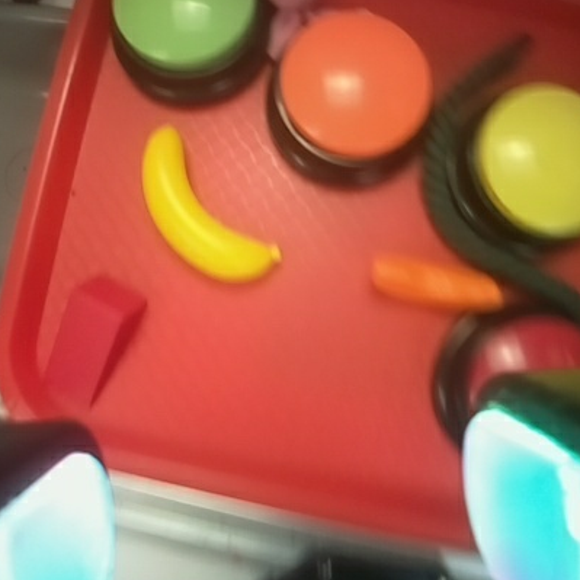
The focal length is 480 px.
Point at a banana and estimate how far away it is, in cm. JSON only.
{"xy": [228, 256], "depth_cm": 22.9}
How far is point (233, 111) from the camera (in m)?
0.252
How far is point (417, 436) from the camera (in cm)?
24.1
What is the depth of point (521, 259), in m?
0.240
